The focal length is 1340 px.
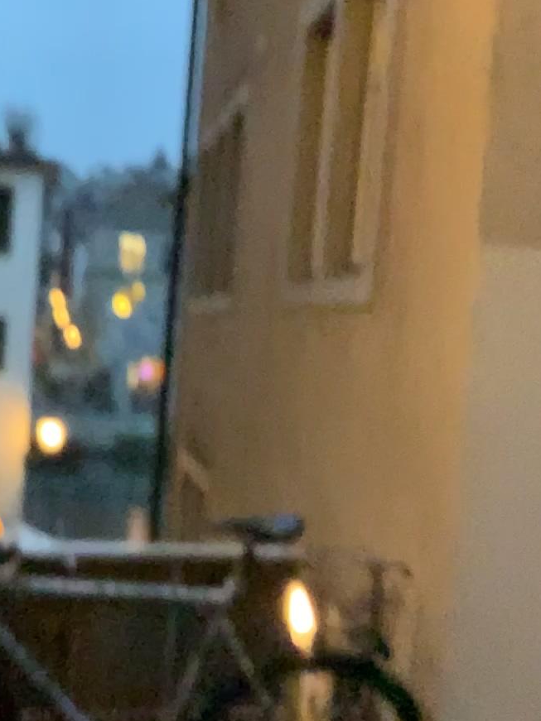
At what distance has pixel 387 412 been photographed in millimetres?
4595

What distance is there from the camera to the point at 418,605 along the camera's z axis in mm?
4032

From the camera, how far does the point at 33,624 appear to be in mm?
3676

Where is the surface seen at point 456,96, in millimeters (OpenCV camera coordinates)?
(556, -794, 4076)

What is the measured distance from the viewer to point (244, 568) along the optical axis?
12.6 feet

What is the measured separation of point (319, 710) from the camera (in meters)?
3.75

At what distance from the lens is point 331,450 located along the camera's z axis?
488 centimetres

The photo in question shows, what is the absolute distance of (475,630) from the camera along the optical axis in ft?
12.6

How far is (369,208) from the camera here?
16.0 ft

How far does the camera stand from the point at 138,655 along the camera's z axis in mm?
3766

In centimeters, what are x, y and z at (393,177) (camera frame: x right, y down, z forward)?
(43, -65, 478)
